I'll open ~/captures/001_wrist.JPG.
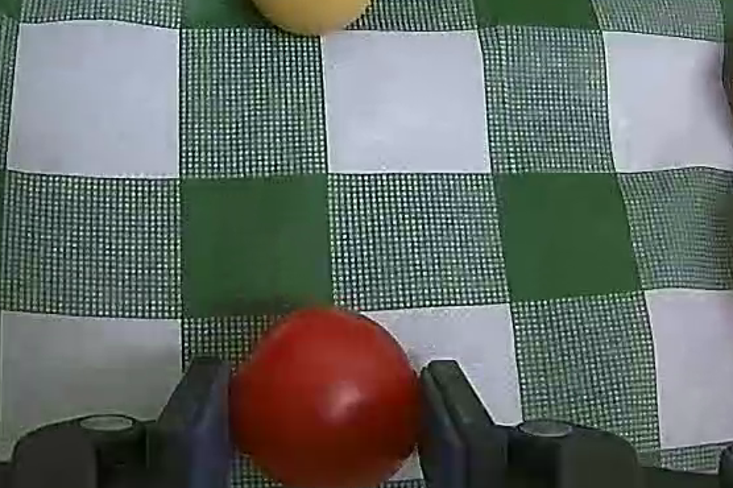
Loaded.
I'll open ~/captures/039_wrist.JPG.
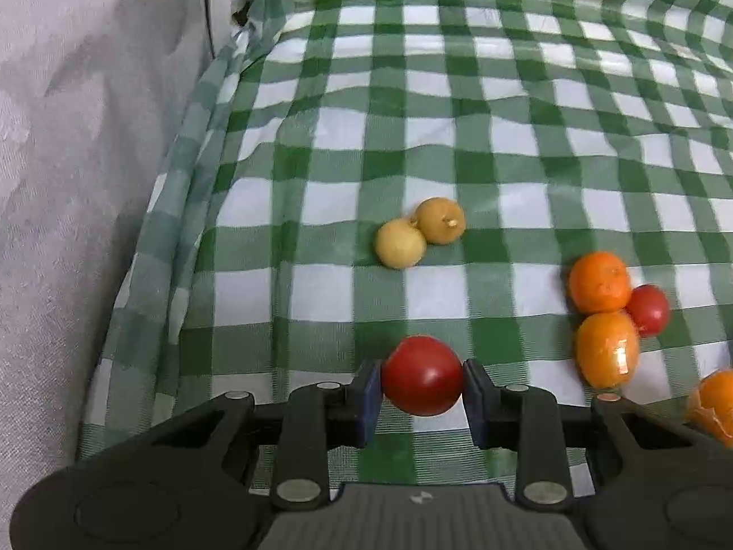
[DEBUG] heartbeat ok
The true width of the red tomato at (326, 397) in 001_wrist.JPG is 3 centimeters.
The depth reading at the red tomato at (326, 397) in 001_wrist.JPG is 14 centimeters.
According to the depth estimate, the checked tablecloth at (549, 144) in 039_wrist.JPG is 28 centimeters from the camera.
